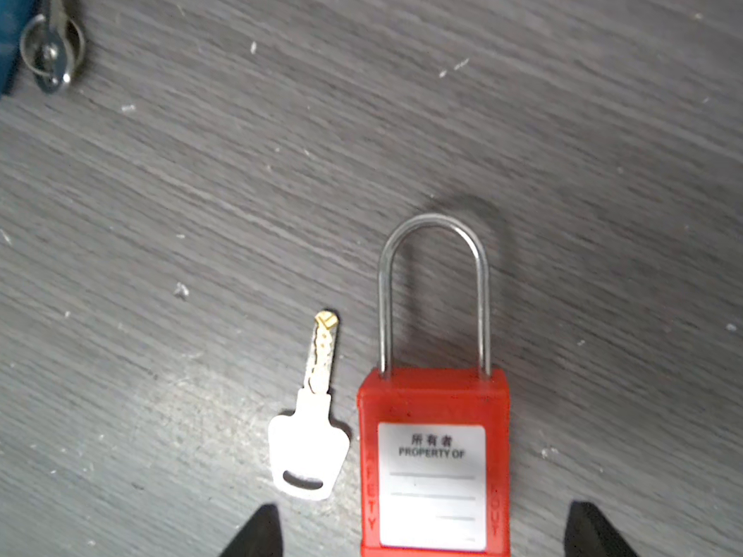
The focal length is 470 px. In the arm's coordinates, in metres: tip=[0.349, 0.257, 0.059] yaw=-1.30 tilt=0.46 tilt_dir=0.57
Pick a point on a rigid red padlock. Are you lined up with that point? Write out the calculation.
Rigid red padlock: at (434, 473)
Where the gripper would land: (438, 469)
Gap right in the picture ≈ -0.001 m
Gap up in the picture ≈ -0.001 m
Picture right, in the arm's axes = (cos(yaw), sin(yaw)) = (cos(-1.30), sin(-1.30)) = (0.267, -0.964)
Picture up, in the arm's axes = (-sin(yaw), cos(yaw)) = (0.964, 0.267)
Move = gap right · picture right + gap up · picture up = -0.001 · (0.267, -0.964) + (-0.001) · (0.964, 0.267) = (-0.001, 0.001) m
Goal = tip + move = (0.349, 0.257) + (-0.001, 0.001) = (0.348, 0.258) m
Distance to move = √((-0.001)² + 0.001²) = 0.001 m
Lined up (within 0.02 m)? 0.001 < 0.02, so yes
